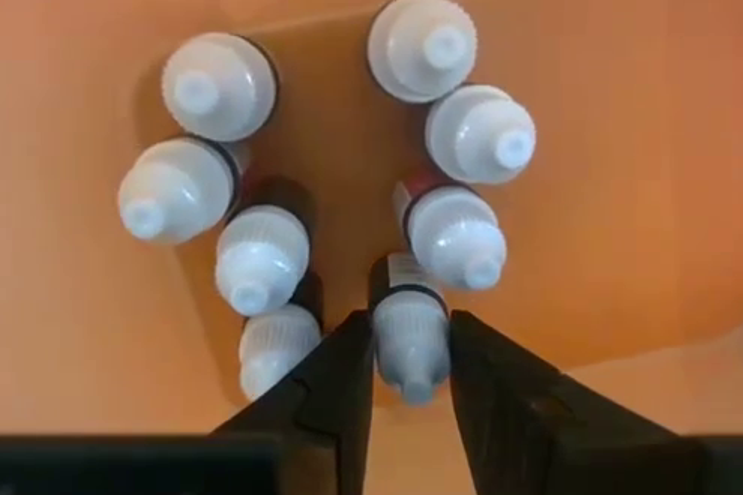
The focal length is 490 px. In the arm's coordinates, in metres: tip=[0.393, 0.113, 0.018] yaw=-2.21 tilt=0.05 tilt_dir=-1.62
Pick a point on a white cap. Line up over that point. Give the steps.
White cap: at (424, 41)
Spot straight below the gripper: (418, 341)
Error right in the image: about -0.003 m
Error up in the image: about 0.060 m
Image right, in the arm's axes = (cos(yaw), sin(yaw)) = (cos(-2.21), sin(-2.21)) = (-0.597, -0.803)
Image up, in the arm's axes = (-sin(yaw), cos(yaw)) = (0.803, -0.597)
Move = error right * image right + error up * image up = -0.003 * (-0.597, -0.803) + 0.060 * (0.803, -0.597) = (0.050, -0.033) m
New position = tip + move = (0.393, 0.113) + (0.050, -0.033) = (0.443, 0.080) m
Distance to move = sqrt(0.050^2 + (-0.033)^2) = 0.060 m
Already lined up (within 0.02 m)? 0.060 >= 0.02, so no
